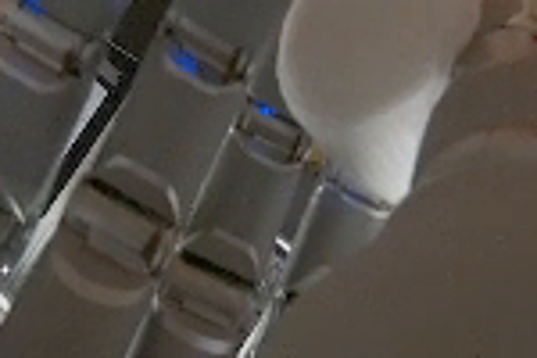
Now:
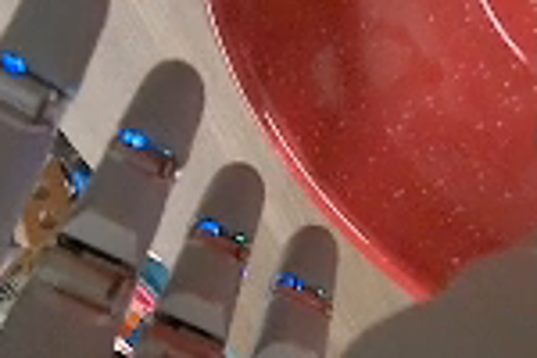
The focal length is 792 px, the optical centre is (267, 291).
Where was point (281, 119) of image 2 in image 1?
out of view
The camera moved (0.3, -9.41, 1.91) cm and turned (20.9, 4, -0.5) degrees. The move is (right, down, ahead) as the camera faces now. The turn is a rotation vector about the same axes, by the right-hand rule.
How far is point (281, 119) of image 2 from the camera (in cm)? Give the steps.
Same point in image 1: out of view, so can't triangulate
Depth ≈ 20.0 cm
